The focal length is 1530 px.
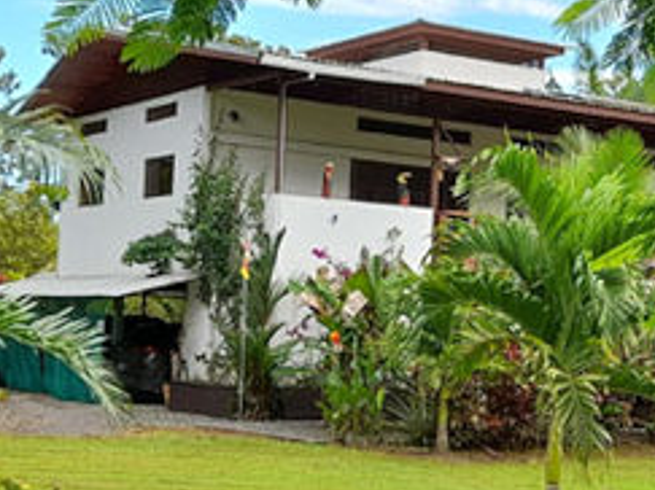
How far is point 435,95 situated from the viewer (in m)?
22.8

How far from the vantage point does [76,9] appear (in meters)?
3.17

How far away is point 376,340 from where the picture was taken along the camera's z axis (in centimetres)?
1818

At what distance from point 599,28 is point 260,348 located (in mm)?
17051

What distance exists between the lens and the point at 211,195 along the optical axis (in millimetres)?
22213

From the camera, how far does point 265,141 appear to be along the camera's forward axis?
24.0 meters

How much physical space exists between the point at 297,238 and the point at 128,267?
4016 mm

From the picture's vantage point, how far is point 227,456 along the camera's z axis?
51.4 feet

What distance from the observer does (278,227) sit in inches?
873

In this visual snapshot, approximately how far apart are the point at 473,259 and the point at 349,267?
11.0m

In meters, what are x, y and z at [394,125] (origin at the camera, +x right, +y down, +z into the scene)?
(1.13, -2.00, 25.60)

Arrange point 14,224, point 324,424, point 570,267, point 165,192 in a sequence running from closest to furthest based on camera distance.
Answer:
point 570,267, point 324,424, point 165,192, point 14,224

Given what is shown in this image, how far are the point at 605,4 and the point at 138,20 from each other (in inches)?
49.9

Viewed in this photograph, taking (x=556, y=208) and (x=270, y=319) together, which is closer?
(x=556, y=208)

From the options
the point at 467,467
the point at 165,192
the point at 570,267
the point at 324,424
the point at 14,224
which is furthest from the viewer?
the point at 14,224

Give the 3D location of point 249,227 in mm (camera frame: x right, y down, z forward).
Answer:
(-1115, -250, 22249)

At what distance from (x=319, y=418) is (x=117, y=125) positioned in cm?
731

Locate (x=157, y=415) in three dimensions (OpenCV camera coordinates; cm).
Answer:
(-227, 230, 2080)

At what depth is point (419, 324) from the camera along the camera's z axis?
10485 millimetres

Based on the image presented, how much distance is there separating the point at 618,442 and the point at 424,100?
7278 millimetres

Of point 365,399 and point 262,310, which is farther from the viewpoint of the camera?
point 262,310

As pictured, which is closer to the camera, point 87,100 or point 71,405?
point 71,405

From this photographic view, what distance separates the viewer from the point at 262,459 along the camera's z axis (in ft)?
51.0
